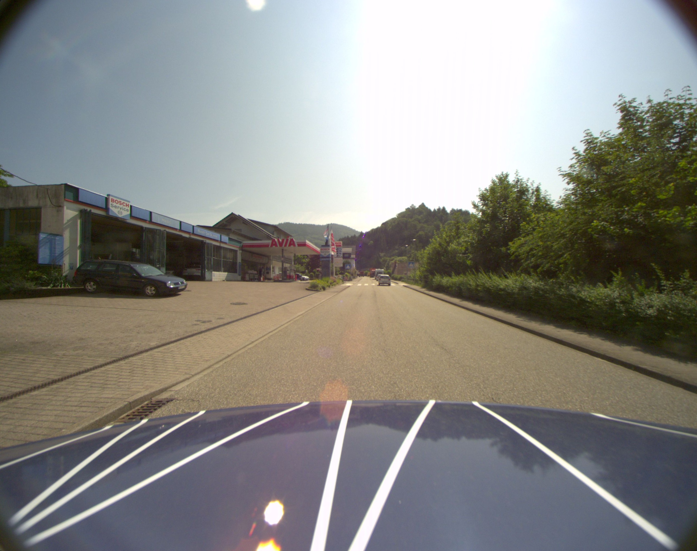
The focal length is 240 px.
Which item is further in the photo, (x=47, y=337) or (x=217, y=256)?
(x=217, y=256)

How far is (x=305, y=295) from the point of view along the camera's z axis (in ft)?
58.7

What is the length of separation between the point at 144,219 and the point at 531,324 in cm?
2235

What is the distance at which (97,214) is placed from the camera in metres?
13.8

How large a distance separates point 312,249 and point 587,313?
90.0 ft

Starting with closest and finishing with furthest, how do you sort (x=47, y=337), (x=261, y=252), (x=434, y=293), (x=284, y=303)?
(x=47, y=337), (x=284, y=303), (x=434, y=293), (x=261, y=252)

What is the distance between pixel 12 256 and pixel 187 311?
9189 millimetres

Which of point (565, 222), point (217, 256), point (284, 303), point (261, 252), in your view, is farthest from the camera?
point (261, 252)

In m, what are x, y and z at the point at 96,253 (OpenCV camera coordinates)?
(-17.72, -1.73, 17.15)

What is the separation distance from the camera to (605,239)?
22.0ft

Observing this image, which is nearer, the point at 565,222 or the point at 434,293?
the point at 565,222

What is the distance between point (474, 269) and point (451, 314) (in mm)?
7048

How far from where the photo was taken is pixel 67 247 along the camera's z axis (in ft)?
41.0

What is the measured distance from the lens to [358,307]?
42.3 ft

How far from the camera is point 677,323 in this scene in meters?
4.62

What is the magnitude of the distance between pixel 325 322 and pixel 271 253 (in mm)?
27969

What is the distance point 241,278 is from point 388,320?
2471 cm

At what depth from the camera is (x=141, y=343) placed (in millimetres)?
5707

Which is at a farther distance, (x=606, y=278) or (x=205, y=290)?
(x=205, y=290)

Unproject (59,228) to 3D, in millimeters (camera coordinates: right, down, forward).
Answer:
(-14601, -2482, 12313)

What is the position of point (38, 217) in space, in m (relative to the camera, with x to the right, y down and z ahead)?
(-16.02, -3.12, 12.59)

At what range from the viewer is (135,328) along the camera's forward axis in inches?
271

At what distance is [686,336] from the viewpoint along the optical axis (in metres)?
4.44
